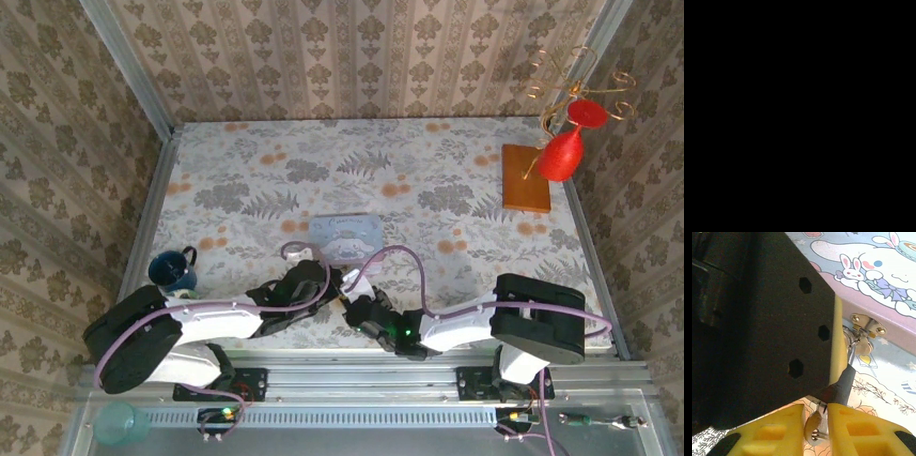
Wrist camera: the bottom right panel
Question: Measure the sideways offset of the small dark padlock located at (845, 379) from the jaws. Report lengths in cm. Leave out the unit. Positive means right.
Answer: 1.6

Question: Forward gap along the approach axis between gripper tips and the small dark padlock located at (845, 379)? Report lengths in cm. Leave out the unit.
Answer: 1.2

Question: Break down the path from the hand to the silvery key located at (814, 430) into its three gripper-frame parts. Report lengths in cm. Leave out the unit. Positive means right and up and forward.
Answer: -0.1, -0.5, -0.6

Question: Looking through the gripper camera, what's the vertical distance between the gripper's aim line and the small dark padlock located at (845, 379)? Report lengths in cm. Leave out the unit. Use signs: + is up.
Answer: 1.2

